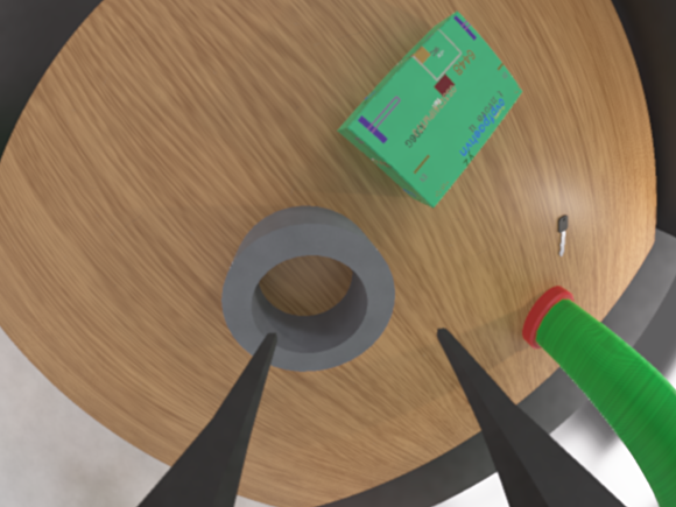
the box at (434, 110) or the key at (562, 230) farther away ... the key
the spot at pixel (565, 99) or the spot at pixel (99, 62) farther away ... the spot at pixel (565, 99)
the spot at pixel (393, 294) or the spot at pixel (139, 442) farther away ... the spot at pixel (139, 442)
